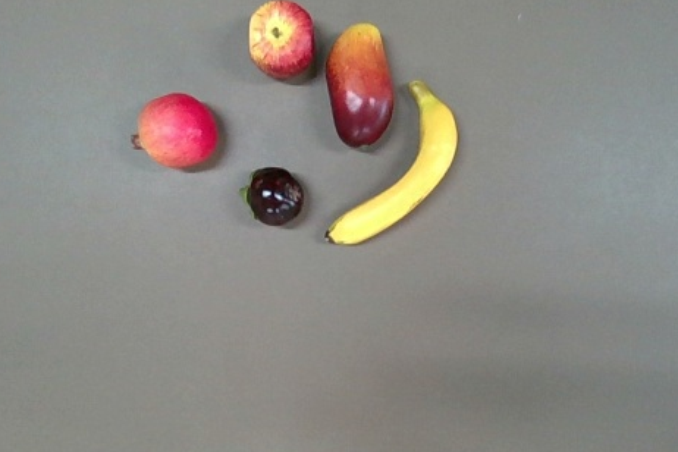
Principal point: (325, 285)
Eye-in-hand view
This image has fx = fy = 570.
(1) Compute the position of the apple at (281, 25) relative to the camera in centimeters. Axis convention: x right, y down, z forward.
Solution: (-4.3, -25.1, 54.7)
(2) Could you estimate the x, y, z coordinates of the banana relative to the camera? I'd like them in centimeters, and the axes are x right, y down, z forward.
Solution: (6.7, -8.3, 58.8)
